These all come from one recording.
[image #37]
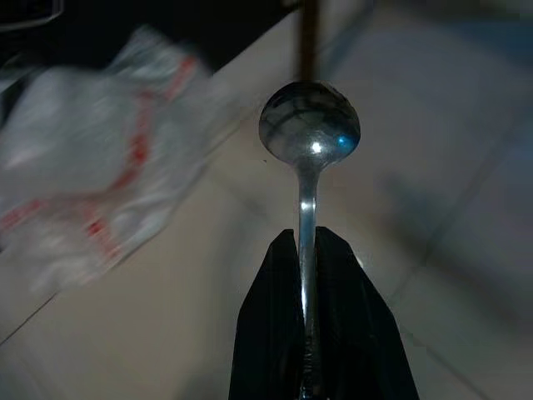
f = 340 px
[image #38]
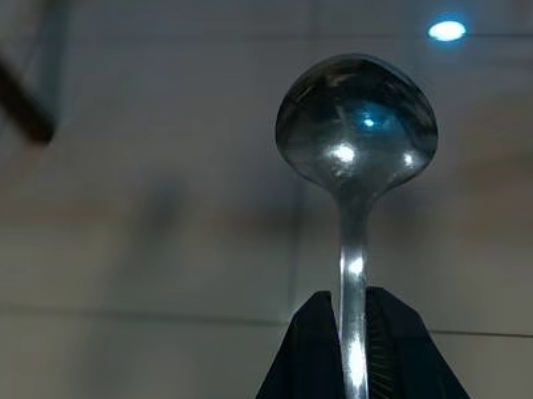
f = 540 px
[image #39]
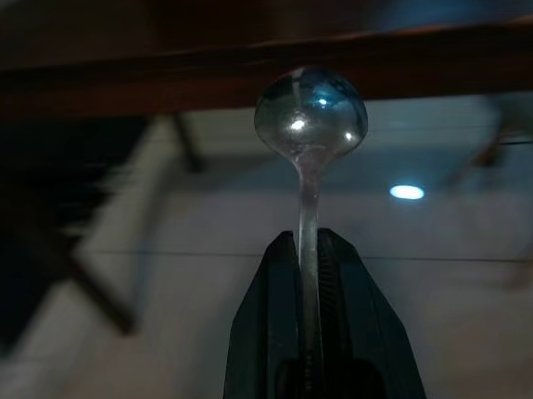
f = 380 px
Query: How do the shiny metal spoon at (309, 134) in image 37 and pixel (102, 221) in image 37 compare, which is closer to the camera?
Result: shiny metal spoon at (309, 134) in image 37
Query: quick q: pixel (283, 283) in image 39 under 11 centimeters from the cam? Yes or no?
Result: yes
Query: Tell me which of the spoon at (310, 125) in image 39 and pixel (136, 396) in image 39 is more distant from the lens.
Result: pixel (136, 396) in image 39
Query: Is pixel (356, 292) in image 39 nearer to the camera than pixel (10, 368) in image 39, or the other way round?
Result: pixel (356, 292) in image 39
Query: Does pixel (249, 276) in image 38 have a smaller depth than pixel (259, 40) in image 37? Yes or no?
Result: yes
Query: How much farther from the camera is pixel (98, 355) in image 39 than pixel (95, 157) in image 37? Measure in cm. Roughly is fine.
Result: 23
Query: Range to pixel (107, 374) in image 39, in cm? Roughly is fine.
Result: 84
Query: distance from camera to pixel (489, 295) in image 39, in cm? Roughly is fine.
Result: 83
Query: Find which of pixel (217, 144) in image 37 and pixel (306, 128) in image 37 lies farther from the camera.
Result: pixel (217, 144) in image 37
